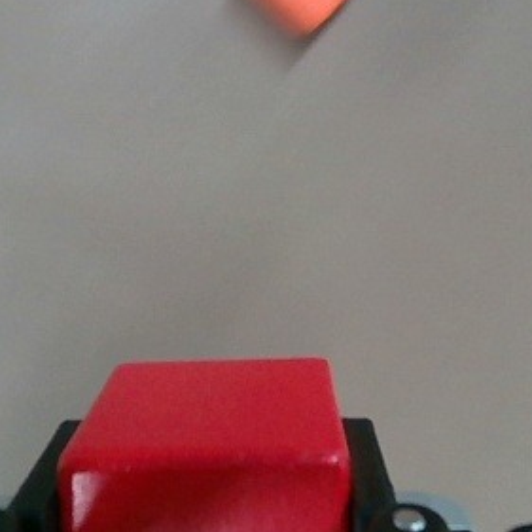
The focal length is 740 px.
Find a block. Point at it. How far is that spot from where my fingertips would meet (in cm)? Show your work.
Where the fingertips would meet: at (217, 456), depth: about 16.4 cm
Block: at (205, 472), depth: about 12.1 cm
Ahead = object depth - fingertip depth = 12.1 - 16.4 = -4.3 cm
Right of the fingertips: about 0.1 cm
Down from the fingertips: about -1.4 cm
Total distance = sqrt(ahead^2 + right^2 + down^2) = sqrt((-4.3)^2 + 0.1^2 + (-1.4)^2) = 4.5 cm
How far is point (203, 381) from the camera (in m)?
0.156
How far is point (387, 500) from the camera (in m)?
0.124
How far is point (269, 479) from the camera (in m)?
0.120
